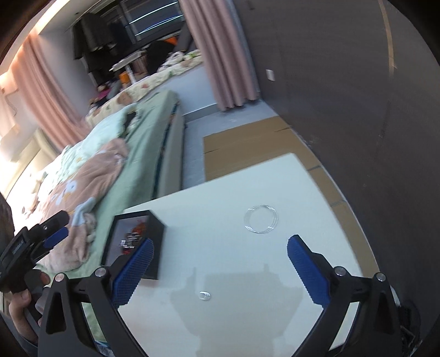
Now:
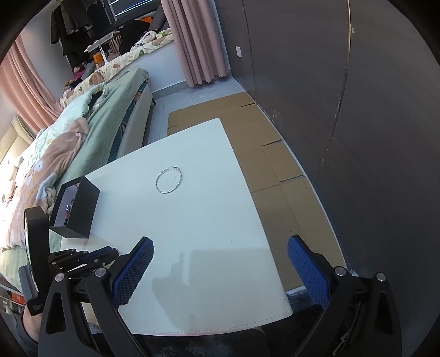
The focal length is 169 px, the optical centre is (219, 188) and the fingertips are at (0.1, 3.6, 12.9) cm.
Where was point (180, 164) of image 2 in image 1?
[268, 202]
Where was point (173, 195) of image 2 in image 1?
[271, 237]
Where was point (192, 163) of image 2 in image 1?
[282, 202]
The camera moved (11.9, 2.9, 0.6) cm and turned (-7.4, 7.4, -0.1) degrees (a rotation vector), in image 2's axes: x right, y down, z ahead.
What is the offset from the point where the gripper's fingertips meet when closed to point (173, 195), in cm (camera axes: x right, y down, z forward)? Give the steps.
Match in image 1: (271, 237)
Lens distortion: small
Corrected for the turn = (271, 237) rotated by (7.4, -7.4, 0.1) degrees = (247, 213)
Shift in x = 247 - 173 = 74 px
Pixels from centre = 247 - 219 = 28 px
Depth = (focal length * move right - pixels from centre * move ahead) / shift = (169 * 11.9 - 28 * 0.6) / 74 = (2011.1 - 16.8) / 74 = 1994.3 / 74 = 26.9 cm
Right of the camera ≈ -7.6 cm
Down from the camera ≈ 1.3 cm
From the fingertips = (right, down, depth) - fingertips = (-7.6, 1.3, 26.9) - (0.1, 3.6, 12.9) = (-7.7, -2.3, 14.0) cm
If I closed now, would that point be between the fingertips? no
